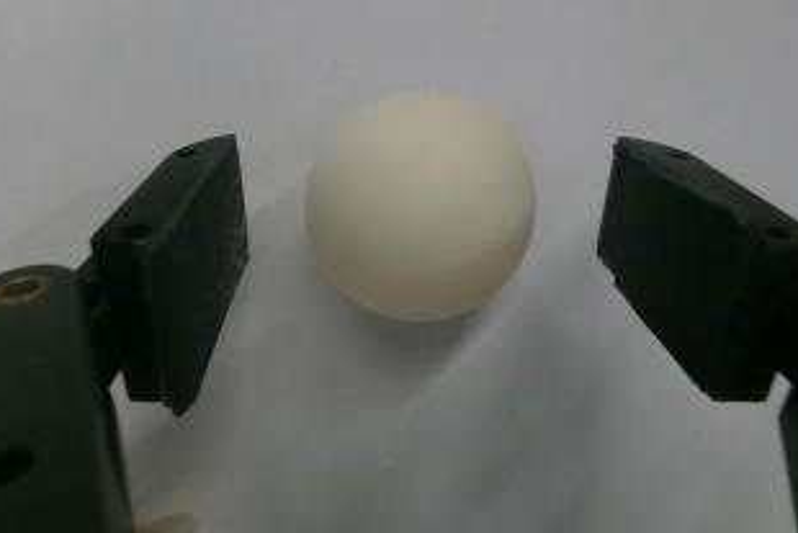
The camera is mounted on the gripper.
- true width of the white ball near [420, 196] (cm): 3.7
